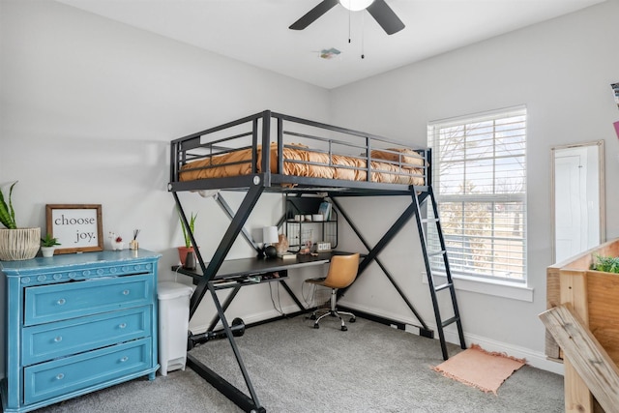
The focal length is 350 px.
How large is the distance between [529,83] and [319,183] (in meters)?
1.96

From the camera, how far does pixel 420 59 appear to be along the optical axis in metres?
3.53

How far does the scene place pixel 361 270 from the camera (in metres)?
4.03

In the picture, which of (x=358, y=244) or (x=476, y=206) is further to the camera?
(x=358, y=244)

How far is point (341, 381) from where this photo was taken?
255 centimetres

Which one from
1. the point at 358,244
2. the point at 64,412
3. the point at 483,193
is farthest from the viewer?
the point at 358,244

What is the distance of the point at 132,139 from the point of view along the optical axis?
293cm

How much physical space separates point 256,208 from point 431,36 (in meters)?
2.30

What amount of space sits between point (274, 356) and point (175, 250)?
1273 millimetres

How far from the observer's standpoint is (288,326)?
3674 mm

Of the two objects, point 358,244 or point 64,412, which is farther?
point 358,244

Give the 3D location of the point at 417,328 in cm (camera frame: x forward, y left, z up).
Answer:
(353, -108, -122)

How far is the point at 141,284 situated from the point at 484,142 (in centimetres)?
304

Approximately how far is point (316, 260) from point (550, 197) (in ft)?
6.66

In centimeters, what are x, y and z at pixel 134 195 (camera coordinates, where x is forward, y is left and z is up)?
(294, 145, 9)

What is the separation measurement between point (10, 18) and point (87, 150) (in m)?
0.96

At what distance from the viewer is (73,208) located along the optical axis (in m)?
2.61

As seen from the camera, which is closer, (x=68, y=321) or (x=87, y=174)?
(x=68, y=321)

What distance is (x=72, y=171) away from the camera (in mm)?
2645

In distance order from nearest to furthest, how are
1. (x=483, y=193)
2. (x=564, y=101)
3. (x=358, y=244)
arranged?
(x=564, y=101) → (x=483, y=193) → (x=358, y=244)

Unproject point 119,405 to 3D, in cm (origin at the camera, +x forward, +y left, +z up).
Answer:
(221, 119, -125)

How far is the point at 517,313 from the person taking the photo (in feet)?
9.53

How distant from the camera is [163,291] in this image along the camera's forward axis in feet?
8.65
